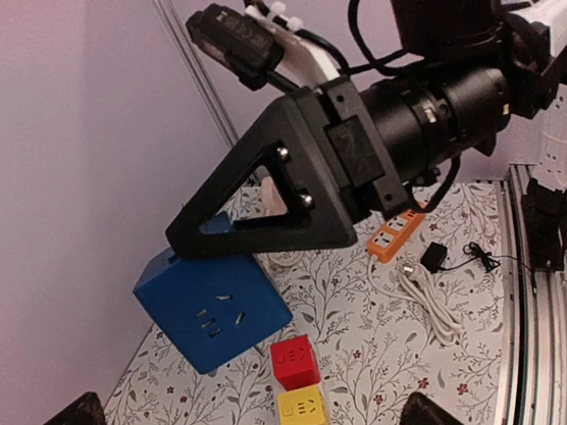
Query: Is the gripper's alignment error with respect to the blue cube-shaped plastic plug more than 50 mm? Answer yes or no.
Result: No
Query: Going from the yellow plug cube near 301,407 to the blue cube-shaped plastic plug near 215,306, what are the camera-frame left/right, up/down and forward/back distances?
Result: Left: 84 mm; up: 191 mm; back: 255 mm
